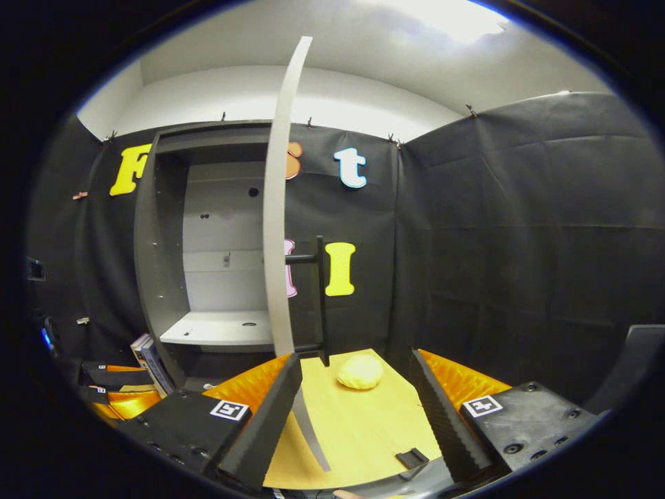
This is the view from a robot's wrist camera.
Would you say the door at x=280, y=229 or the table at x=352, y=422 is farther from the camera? the table
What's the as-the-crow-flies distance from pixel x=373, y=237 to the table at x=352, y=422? 101.1 centimeters
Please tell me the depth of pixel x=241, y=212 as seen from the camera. 71.9 centimeters
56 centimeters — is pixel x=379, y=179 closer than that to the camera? no
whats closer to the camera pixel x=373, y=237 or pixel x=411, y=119 pixel x=373, y=237
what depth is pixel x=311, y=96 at 113.1 centimeters
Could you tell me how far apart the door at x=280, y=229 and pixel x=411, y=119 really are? 183.4 centimeters
